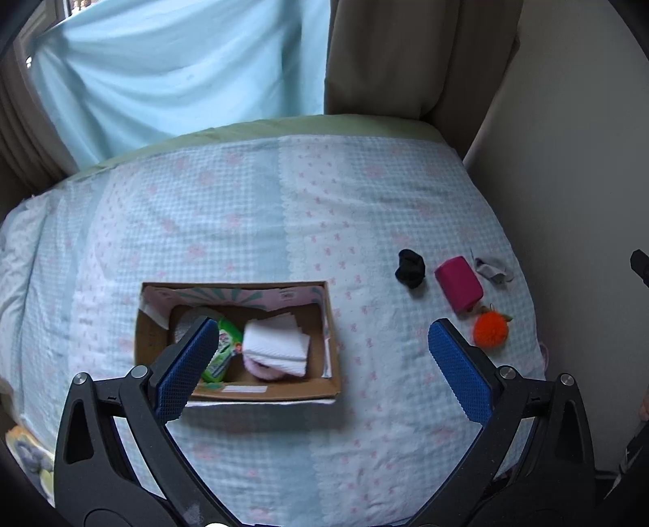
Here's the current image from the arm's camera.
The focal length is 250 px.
- box pixel: (264,391)
- range to point (299,46): 0.66 meters
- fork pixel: fork not visible
- white cloth in view: yes
